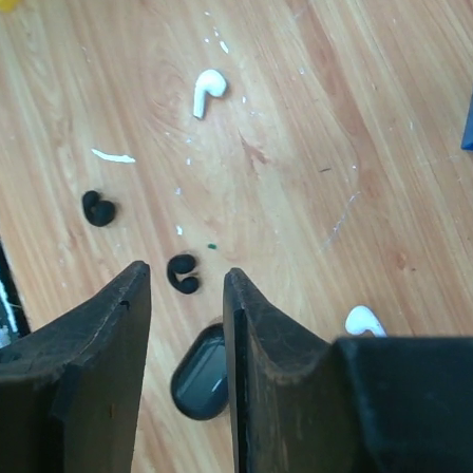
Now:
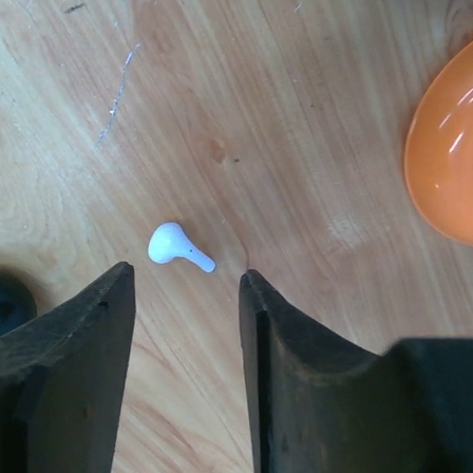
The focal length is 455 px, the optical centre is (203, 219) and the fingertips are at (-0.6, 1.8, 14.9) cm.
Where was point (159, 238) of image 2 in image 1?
[354, 316]
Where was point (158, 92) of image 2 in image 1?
[367, 220]
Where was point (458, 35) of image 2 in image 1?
out of view
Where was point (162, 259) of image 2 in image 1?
[354, 331]
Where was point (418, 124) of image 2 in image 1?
out of view
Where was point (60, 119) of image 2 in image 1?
[302, 230]
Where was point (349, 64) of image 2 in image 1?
out of view
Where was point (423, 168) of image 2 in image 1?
out of view
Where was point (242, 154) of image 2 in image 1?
[417, 266]
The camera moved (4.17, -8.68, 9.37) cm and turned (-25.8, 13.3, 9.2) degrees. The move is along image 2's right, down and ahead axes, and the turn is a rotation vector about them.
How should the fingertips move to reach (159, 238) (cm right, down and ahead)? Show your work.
In image 1: (354, 316)
Lens distortion: small
With the camera's turn undone = (354, 316) rotated by (25.8, -13.3, -9.2) degrees = (240, 91)
Parallax in y = 91 - 238 = -147 px
Pixels from centre = 91 - 219 = -128 px
Depth = (focal length * move down - pixels from centre * move ahead) / parallax = (455 * (-8.68) - (-128) * 9.37) / (-147) = (-3949.4 - (-1199.36)) / (-147) = -2750.04 / (-147) = 18.7 cm
Right of the camera = (x - centre x) * depth / focal length = (159 - 203) * 18.7 / 455 = -1.8 cm
Down from the camera = (y - centre y) * depth / focal length = (238 - 219) * 18.7 / 455 = 0.8 cm
From the fingertips = (right, down, depth) - fingertips = (-1.8, 0.8, 18.7) - (-0.6, 1.8, 14.9) = (-1.2, -1.0, 3.8) cm
If I closed now, would that point be between the fingertips? no
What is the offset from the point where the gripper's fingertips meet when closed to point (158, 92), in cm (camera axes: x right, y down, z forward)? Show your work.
In image 1: (367, 220)
Lens distortion: small
With the camera's turn undone = (367, 220) rotated by (25.8, -13.3, -9.2) degrees = (246, -14)
Parallax in y = -14 - 92 = -106 px
Pixels from centre = -14 - 219 = -233 px
Depth = (focal length * move down - pixels from centre * move ahead) / parallax = (455 * (-8.68) - (-233) * 9.37) / (-106) = (-3949.4 - (-2183.21)) / (-106) = -1766.19 / (-106) = 16.7 cm
Right of the camera = (x - centre x) * depth / focal length = (158 - 203) * 16.7 / 455 = -1.7 cm
Down from the camera = (y - centre y) * depth / focal length = (92 - 219) * 16.7 / 455 = -4.7 cm
From the fingertips = (right, down, depth) - fingertips = (-1.7, -4.7, 16.7) - (-0.6, 1.8, 14.9) = (-1.1, -6.5, 1.8) cm
If I closed now, would that point be between the fingertips? no
